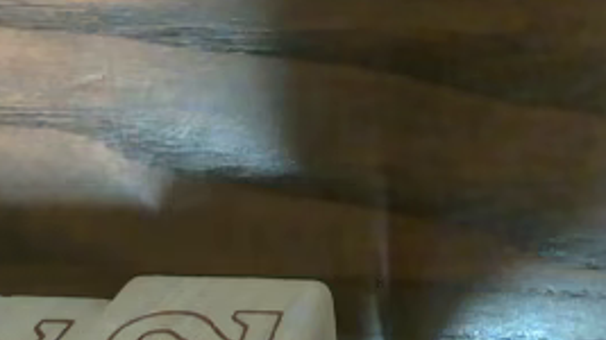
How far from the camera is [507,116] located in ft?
0.279

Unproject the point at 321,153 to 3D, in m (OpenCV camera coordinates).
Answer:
(0.002, -0.002, 0.092)

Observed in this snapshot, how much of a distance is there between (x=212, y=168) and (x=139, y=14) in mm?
21

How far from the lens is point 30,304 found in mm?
107

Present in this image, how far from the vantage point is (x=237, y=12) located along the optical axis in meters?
0.087

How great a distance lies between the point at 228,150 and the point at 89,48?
0.021 meters

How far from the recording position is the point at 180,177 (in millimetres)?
97

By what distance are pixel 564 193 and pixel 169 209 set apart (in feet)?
0.166

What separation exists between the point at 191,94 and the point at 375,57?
23 mm

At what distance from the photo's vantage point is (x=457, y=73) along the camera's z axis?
0.084m

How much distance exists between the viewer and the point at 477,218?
0.297 ft

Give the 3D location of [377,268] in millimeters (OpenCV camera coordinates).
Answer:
(10, 13, 96)

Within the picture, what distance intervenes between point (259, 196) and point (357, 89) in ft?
0.063

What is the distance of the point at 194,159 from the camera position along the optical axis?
9.6cm

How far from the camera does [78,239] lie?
0.341 ft

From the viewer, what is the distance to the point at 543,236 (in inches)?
3.52

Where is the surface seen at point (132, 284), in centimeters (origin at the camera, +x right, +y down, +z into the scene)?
(-2.3, 1.6, 10.2)
